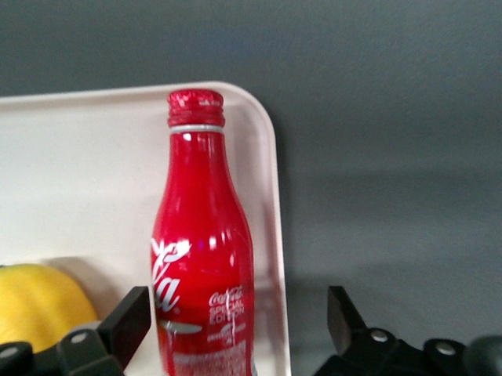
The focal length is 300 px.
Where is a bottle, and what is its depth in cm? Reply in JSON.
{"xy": [202, 280], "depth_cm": 12.7}
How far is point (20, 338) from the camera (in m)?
0.140
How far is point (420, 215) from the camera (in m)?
0.189
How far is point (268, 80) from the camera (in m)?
0.185
